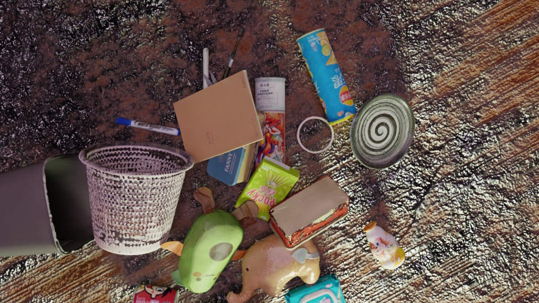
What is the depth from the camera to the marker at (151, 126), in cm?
104.3
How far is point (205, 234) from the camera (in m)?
0.954
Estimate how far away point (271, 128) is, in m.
0.995
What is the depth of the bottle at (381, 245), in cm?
104.3
